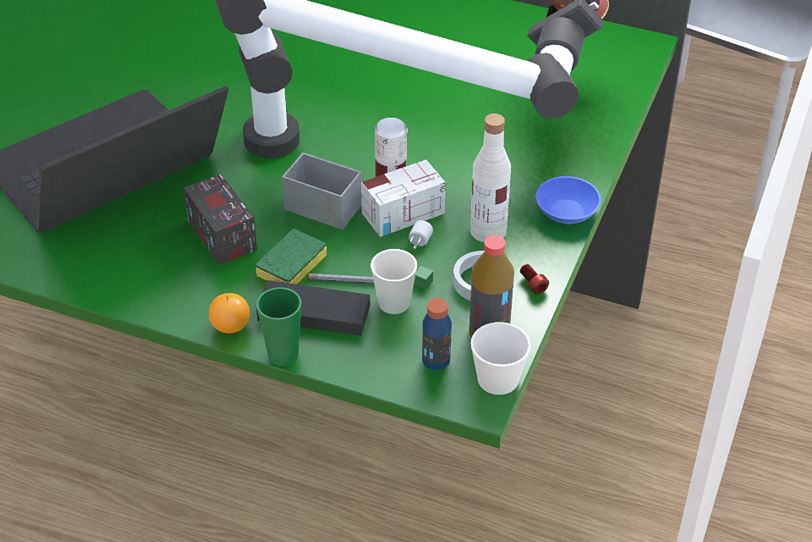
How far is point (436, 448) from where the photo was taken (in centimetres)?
296.8

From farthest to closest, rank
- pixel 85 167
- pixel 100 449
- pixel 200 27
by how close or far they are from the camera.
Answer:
pixel 100 449, pixel 200 27, pixel 85 167

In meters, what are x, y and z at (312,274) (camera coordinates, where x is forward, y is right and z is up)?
(2.255, -0.148, -0.006)

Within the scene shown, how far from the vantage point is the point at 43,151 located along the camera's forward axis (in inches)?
97.20

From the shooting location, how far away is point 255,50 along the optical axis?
2331 millimetres

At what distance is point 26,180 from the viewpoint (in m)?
2.41

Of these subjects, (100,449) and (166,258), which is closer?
(166,258)

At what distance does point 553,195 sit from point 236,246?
0.54 m

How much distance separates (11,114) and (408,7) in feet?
2.60

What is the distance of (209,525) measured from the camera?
9.279 ft

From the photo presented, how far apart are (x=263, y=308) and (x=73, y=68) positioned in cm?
82.3

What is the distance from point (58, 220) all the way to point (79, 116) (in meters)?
0.28

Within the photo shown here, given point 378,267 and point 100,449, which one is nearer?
point 378,267

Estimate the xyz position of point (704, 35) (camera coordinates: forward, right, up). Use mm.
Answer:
(3253, 681, 538)

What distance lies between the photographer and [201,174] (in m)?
2.44

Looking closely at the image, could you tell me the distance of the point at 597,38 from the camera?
273.2 centimetres

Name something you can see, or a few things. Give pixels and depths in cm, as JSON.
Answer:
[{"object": "bolt", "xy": [534, 279], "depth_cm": 222.2}, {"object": "bottle", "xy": [491, 286], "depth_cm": 207.0}]

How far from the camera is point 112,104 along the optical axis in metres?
2.56
